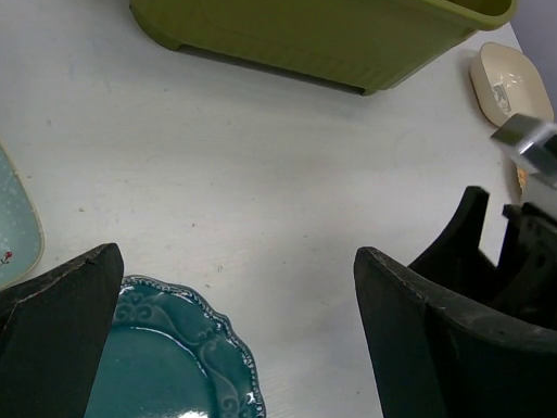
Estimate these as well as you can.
The nearer to the camera, of point x=8, y=206 and point x=483, y=53, is point x=8, y=206.
From the viewpoint of this photo, point x=155, y=108 is 39 cm away.
Of the two, point x=336, y=248 and point x=425, y=85, the one nearest the camera is point x=336, y=248.
The estimated distance from point x=483, y=53 to point x=155, y=108 is 51 cm.
The image puts point x=101, y=294 at a depth of 13 cm.
